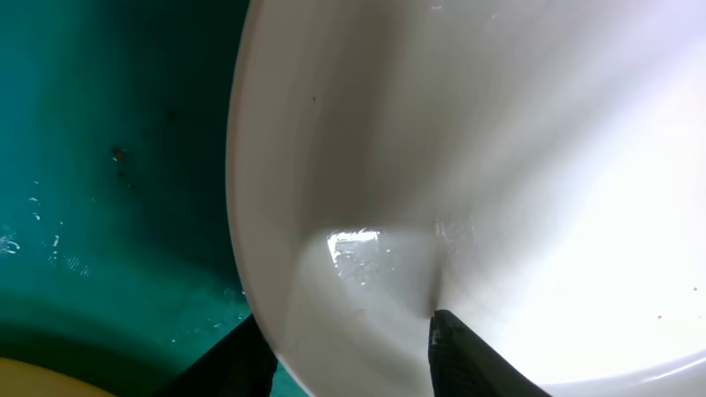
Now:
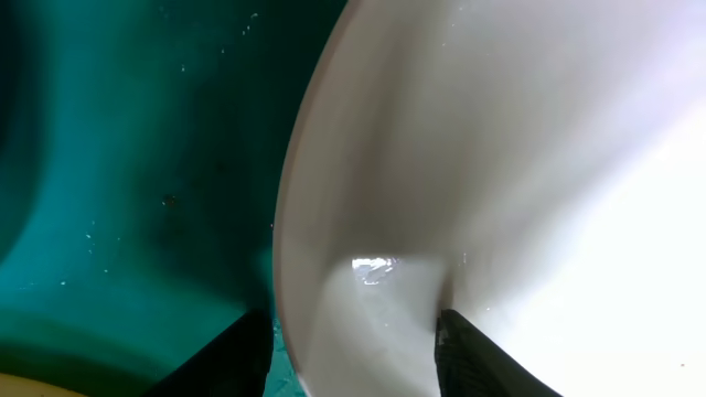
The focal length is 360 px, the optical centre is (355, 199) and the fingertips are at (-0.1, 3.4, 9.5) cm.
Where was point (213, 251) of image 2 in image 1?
[177, 213]
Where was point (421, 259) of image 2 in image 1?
[403, 227]
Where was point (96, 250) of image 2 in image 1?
[45, 213]
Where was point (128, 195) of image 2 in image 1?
[73, 149]
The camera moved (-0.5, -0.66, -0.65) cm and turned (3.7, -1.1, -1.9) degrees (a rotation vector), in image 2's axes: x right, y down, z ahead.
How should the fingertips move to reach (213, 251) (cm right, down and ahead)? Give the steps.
Same point in image 1: (177, 213)
Lens distortion: small
Corrected for the turn = (177, 213) rotated by (-3.7, 1.1, 1.9) degrees = (184, 230)
Shift in x = 184 − 213 = -29 px
Pixels from centre = 184 − 355 = -171 px
Depth = (focal length × move right − pixels from centre × move ahead) / shift = (360 × (-0.5) − (-171) × (-0.65)) / (-29) = (-180 − 111.15) / (-29) = -291.15 / (-29) = 10.0 cm
Right of the camera = (x − centre x) × depth / focal length = (213 − 355) × 10.0 / 360 = -3.9 cm
Down from the camera = (y − centre y) × depth / focal length = (251 − 199) × 10.0 / 360 = 1.4 cm
Offset = (right, down, depth) − fingertips = (-3.9, 1.4, 10.0) − (-0.1, 3.4, 9.5) = (-3.8, -2.0, 0.5) cm
Between the fingers? maybe
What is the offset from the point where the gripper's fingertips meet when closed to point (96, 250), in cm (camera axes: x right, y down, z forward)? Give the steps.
Same point in image 1: (45, 213)
Lens distortion: small
Corrected for the turn = (45, 213) rotated by (-3.7, 1.1, 1.9) degrees = (55, 226)
Shift in x = 55 − 96 = -41 px
Pixels from centre = 55 − 355 = -300 px
Depth = (focal length × move right − pixels from centre × move ahead) / shift = (360 × (-0.5) − (-300) × (-0.65)) / (-41) = (-180 − 195) / (-41) = -375 / (-41) = 9.1 cm
Right of the camera = (x − centre x) × depth / focal length = (96 − 355) × 9.1 / 360 = -6.5 cm
Down from the camera = (y − centre y) × depth / focal length = (250 − 199) × 9.1 / 360 = 1.3 cm
Offset = (right, down, depth) − fingertips = (-6.5, 1.3, 9.1) − (-0.1, 3.4, 9.5) = (-6.4, -2.1, -0.4) cm
Between the fingers? no
